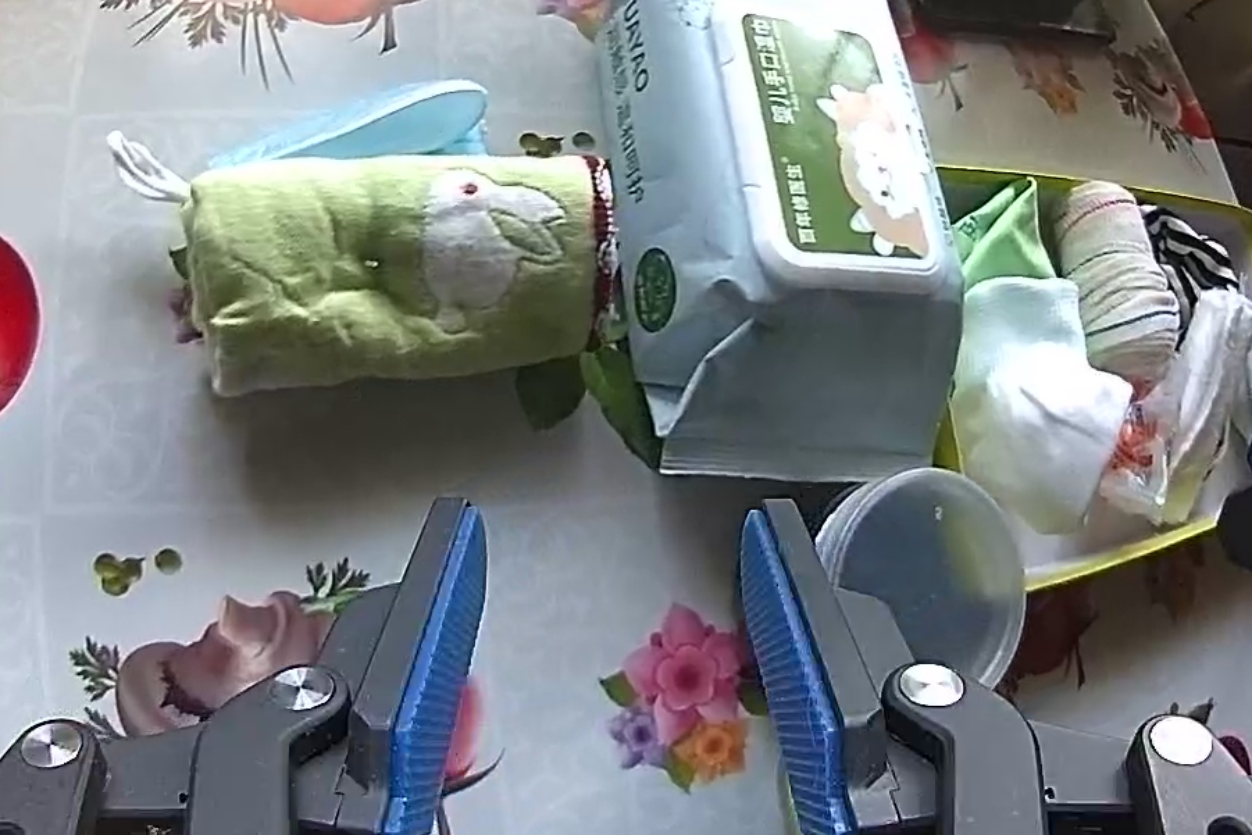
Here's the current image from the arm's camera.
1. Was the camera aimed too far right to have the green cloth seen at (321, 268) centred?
Yes.
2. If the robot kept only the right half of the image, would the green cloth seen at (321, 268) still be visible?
No.
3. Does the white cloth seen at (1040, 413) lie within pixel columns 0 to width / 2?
No.
